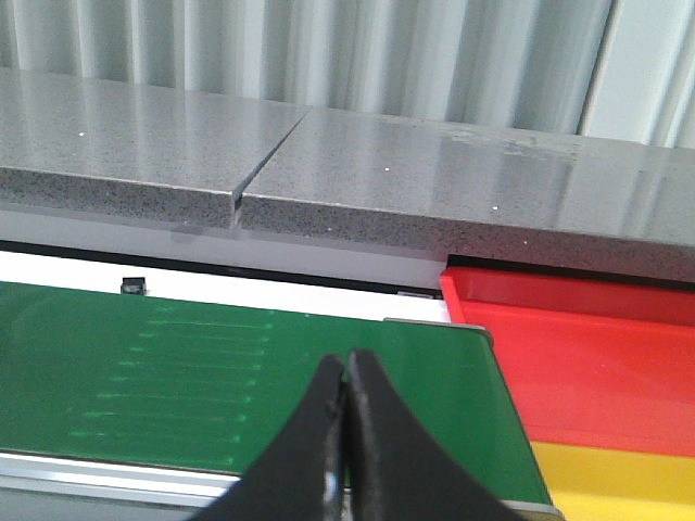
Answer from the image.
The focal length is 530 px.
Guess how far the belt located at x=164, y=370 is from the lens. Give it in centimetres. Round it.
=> 31
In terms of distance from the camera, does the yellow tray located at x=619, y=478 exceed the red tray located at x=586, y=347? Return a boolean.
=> false
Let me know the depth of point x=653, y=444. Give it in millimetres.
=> 344
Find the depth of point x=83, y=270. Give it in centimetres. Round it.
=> 55
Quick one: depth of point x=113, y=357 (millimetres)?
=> 314
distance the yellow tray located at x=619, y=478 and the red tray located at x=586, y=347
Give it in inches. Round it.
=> 7
